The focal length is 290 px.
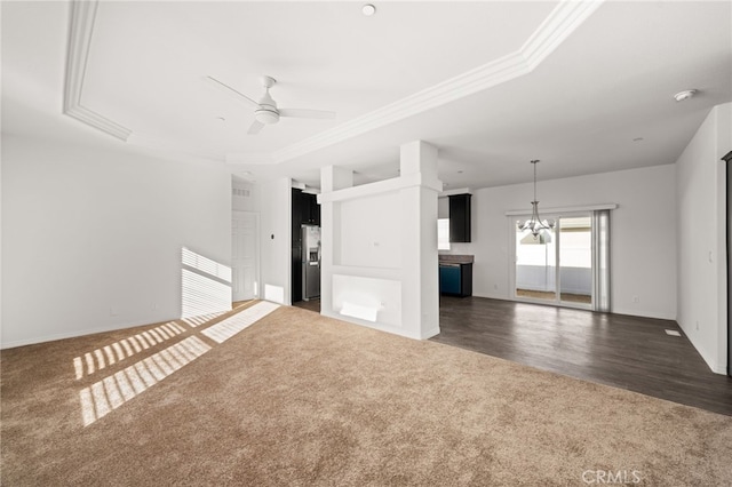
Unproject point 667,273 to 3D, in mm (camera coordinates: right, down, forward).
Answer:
(5332, 536, 5145)

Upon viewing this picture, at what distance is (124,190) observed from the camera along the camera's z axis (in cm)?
464

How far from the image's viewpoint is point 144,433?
203 cm

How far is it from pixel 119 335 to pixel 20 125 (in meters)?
2.97

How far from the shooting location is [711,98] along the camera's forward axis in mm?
2861

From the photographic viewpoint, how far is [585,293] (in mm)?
6230

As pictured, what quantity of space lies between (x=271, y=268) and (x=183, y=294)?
6.04 feet

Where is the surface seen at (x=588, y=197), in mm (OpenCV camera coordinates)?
(4531, -943, 5922)

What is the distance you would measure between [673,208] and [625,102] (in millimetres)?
3574

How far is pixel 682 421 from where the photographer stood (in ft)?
7.09

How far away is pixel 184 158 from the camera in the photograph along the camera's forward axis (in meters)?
5.04

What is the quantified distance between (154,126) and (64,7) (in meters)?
2.18

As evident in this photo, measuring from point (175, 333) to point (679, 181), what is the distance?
8235 millimetres

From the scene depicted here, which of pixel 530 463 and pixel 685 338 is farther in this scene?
pixel 685 338

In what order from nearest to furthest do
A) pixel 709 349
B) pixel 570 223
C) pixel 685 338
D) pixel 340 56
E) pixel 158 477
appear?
1. pixel 158 477
2. pixel 340 56
3. pixel 709 349
4. pixel 685 338
5. pixel 570 223

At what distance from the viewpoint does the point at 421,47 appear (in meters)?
2.39

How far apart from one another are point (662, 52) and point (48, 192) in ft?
22.8

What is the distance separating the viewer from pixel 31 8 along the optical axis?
2.01 meters

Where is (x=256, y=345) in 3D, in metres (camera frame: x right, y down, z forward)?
(-1.43, 1.34, 3.81)

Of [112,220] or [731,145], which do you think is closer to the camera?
[731,145]

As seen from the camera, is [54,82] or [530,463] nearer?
[530,463]

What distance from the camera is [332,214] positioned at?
5.26 m

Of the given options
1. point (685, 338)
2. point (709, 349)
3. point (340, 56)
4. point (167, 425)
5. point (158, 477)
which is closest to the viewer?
point (158, 477)
